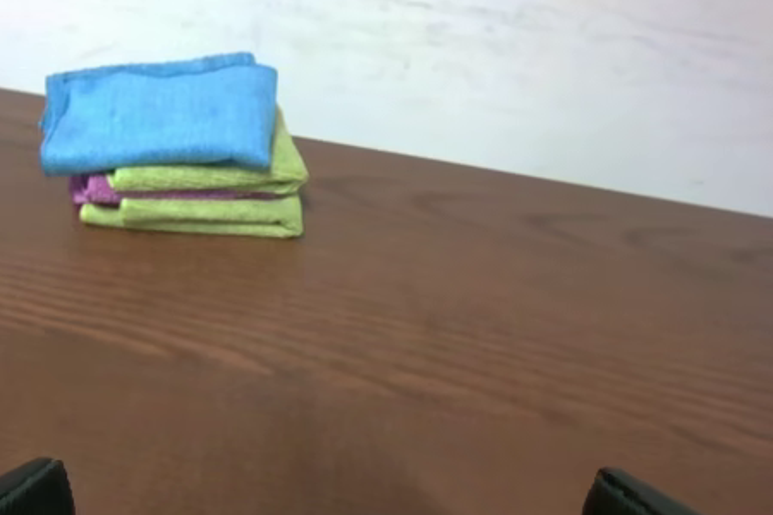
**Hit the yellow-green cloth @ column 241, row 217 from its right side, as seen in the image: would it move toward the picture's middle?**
no

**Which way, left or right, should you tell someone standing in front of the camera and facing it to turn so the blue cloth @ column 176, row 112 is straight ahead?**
right

